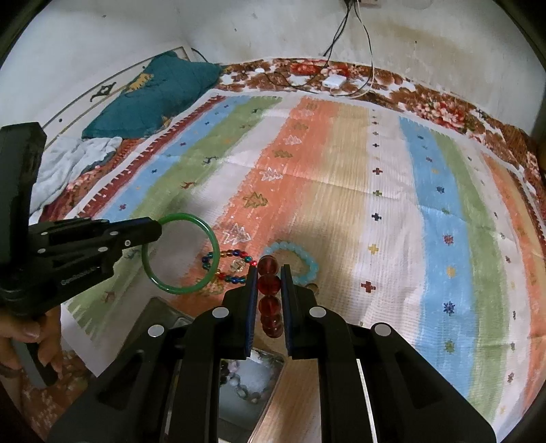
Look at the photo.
1. How far are the surface at (432, 250) and the surface at (244, 119) from each other?
1. 54.0 cm
2. 230.9 cm
3. 87.6 cm
4. 142.2 cm
1. 54.0 cm
2. Find the real distance, not the image one, between the surface at (137, 151) and the surface at (235, 60).
1. 81.3 cm
2. 17.3 cm
3. 37.5 cm
1. 81.3 cm
3. Okay, how far behind the surface at (432, 250) does the surface at (137, 151) sit?
1. 36.0 cm
2. 24.9 cm
3. 17.2 cm
4. 11.9 cm
2. 24.9 cm
4. Of the two, the surface at (191, 90) and the surface at (114, 296), which is closest to the camera?
1. the surface at (191, 90)
2. the surface at (114, 296)
2. the surface at (114, 296)
5. What's the camera's distance to the surface at (429, 238)?
1. 79.4 cm
2. 15.0 cm
3. 45.5 cm
4. 26.1 cm
4. 26.1 cm
6. depth from camera for the surface at (235, 60)
1. 88.8 cm
2. 59.3 cm
3. 132.9 cm
1. 88.8 cm
7. I want to know how far the surface at (244, 119) is from the camera.
1. 23.8 cm
2. 15.9 cm
3. 53.1 cm
4. 35.5 cm
3. 53.1 cm
